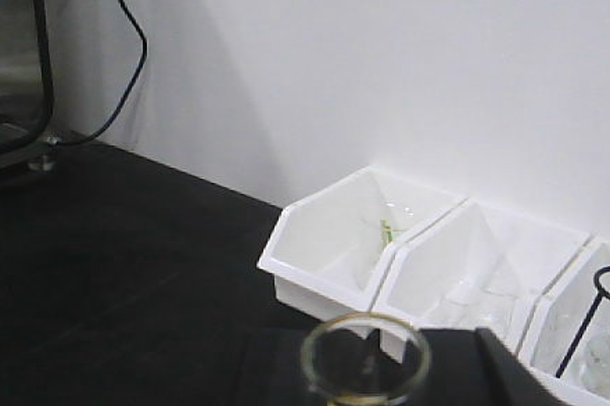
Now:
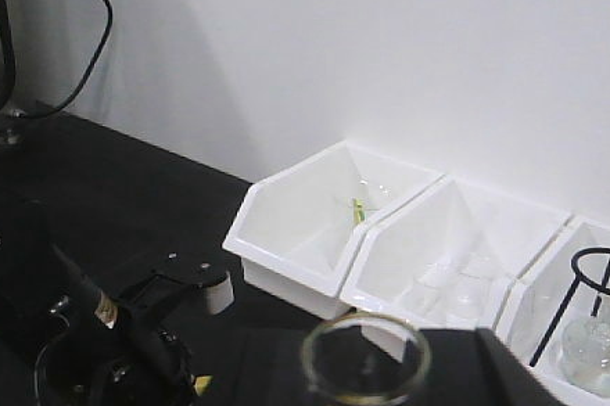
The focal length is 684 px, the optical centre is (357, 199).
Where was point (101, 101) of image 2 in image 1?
[133, 130]
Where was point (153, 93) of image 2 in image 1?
[184, 122]
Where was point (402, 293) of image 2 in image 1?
[430, 309]
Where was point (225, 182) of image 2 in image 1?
[256, 207]
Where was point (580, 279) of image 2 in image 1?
[602, 294]
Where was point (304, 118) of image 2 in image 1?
[331, 144]
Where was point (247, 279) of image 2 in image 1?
[279, 297]
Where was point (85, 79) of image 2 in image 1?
[118, 110]
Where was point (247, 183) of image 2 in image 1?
[277, 208]
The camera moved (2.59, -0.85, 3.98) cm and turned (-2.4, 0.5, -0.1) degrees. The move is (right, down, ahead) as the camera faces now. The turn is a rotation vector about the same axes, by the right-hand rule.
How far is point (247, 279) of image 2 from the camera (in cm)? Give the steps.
Same point in image 1: (279, 297)
Lens distortion: small
With the camera's turn undone = (279, 297) rotated by (2.4, -0.5, 0.1) degrees = (273, 268)
Disparity in x = 273 - 247 = 26 px
Pixels from centre = 273 - 357 = -84 px
Depth = (focal length × move right - pixels from centre × move ahead) / disparity = (684 × 2.59 - (-84) × 3.98) / 26 = (1771.56 - (-334.32)) / 26 = 2105.88 / 26 = 81.0 cm
